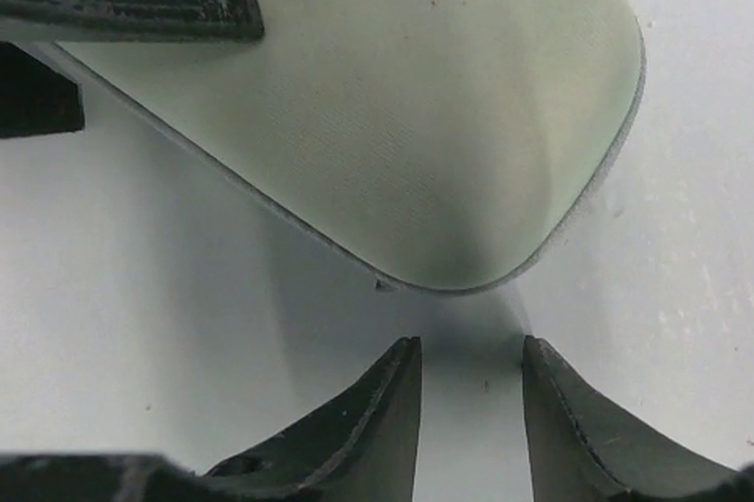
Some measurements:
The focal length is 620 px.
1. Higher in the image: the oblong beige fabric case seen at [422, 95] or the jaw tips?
the oblong beige fabric case seen at [422, 95]
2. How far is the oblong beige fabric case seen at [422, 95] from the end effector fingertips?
6.1 centimetres
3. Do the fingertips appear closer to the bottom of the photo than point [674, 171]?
yes
